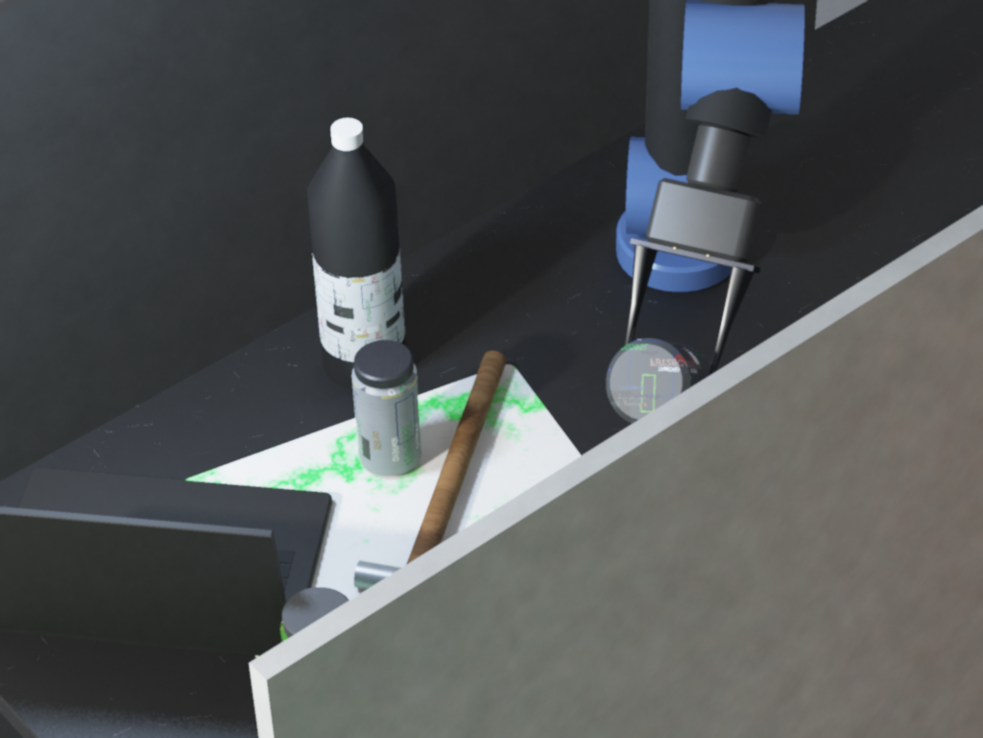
### Compute the depth of the hammer at (448, 471) in camera coordinates. Use m.
~2.56 m

### Could you tell me how far apart the jar at (386, 407) and the bottle at (354, 252) really are (m)?
~0.16 m

### Work out how far the bottle at (354, 252) is from the camera's viewpoint. Use m.
~2.56 m

### quick q: the spot at pixel (385, 606) farther from cam than the jar at (386, 407)? (yes/no)
no

